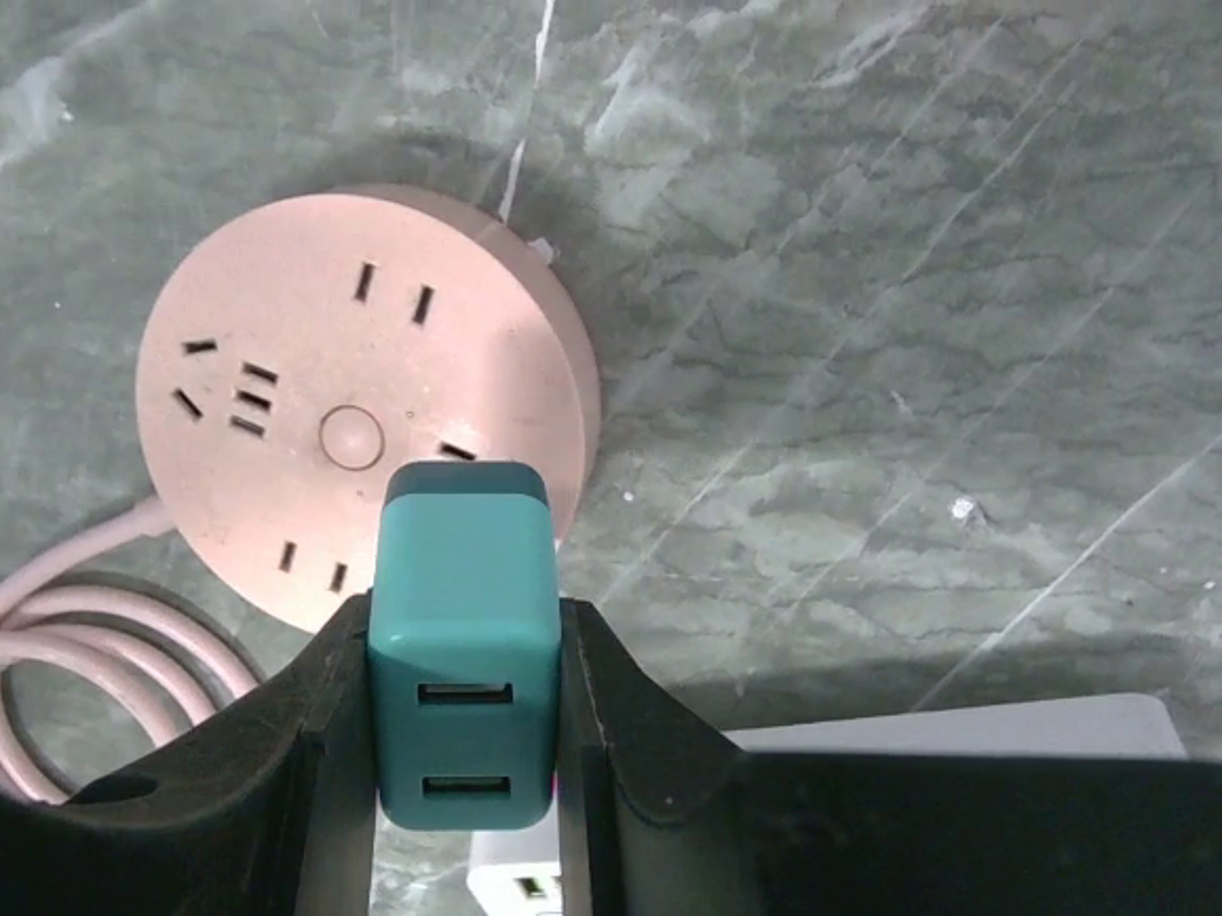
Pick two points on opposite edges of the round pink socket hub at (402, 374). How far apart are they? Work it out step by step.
Physical size ≈ 10.2 cm
Opposite edges: (150, 469), (576, 310)
Size in the image = √((576 − 150)² + (469 − 310)²) = 455 px
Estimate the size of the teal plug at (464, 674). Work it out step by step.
Physical size ≈ 5.5 cm
Opposite edges: (464, 463), (464, 828)
Size in the image = 828 − 463 = 365 px
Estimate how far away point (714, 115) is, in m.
0.19
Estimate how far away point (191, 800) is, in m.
0.07
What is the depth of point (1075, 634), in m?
0.21
